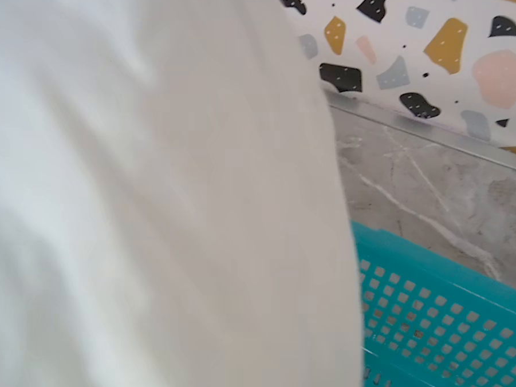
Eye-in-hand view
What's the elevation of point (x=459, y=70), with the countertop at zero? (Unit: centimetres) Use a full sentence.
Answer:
Relative to the countertop, the height of point (x=459, y=70) is 5.3 centimeters.
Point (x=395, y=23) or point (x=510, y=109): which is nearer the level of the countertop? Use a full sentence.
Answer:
Of point (x=395, y=23) and point (x=510, y=109), point (x=510, y=109) is lower.
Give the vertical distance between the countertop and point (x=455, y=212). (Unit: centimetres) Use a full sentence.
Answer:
Point (x=455, y=212) is 0.0 centimeters above the countertop.
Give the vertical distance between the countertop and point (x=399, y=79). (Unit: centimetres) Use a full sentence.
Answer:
Measured up from the countertop, point (x=399, y=79) is at 2.3 centimeters.
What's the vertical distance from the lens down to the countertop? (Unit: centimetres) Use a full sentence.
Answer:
The lens's height over the countertop is 32.4 centimeters.
